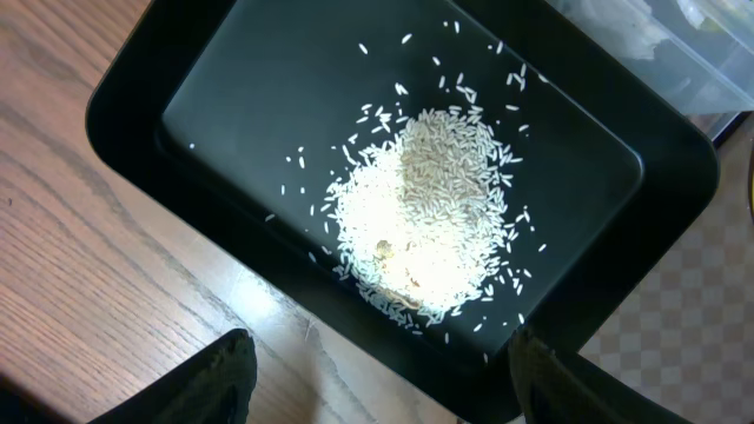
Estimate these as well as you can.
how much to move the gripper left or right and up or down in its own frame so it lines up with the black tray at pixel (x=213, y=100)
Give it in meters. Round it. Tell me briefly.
Move 0.10 meters left and 0.03 meters up.
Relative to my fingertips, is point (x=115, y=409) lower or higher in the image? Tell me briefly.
Point (x=115, y=409) is lower in the image.
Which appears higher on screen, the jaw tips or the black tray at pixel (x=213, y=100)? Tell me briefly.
In the photo, the black tray at pixel (x=213, y=100) appears higher than the jaw tips.
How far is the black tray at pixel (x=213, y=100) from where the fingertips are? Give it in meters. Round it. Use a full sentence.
The Euclidean distance from the gripper fingertips to the black tray at pixel (x=213, y=100) is 0.19 meters.
